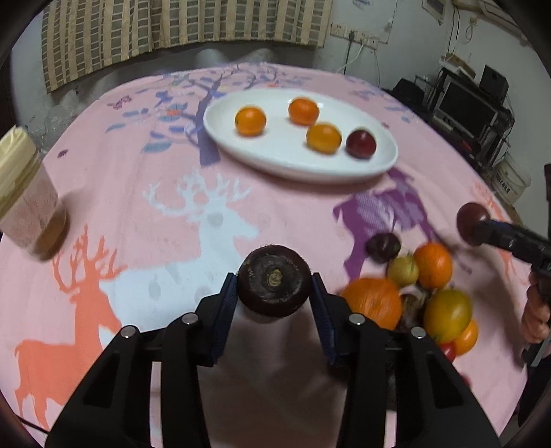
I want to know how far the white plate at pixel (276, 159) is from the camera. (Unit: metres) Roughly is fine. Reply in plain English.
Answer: Measured from the camera, the white plate at pixel (276, 159) is 0.17 metres away.
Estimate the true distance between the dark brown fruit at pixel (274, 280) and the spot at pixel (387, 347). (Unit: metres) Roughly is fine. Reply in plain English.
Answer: The real-world distance between the dark brown fruit at pixel (274, 280) and the spot at pixel (387, 347) is approximately 0.07 metres.
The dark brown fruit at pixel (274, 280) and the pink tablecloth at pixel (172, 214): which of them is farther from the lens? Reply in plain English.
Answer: Between the dark brown fruit at pixel (274, 280) and the pink tablecloth at pixel (172, 214), the more distant from the lens is the pink tablecloth.
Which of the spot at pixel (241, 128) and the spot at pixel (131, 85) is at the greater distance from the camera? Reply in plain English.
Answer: Of the spot at pixel (241, 128) and the spot at pixel (131, 85), the one with the larger depth is the spot at pixel (131, 85).
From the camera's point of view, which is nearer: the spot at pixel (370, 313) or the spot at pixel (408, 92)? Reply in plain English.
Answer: Out of the spot at pixel (370, 313) and the spot at pixel (408, 92), closest to the camera is the spot at pixel (370, 313).
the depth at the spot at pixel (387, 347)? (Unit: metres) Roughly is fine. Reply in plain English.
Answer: In camera coordinates, the spot at pixel (387, 347) has a depth of 0.06 metres.
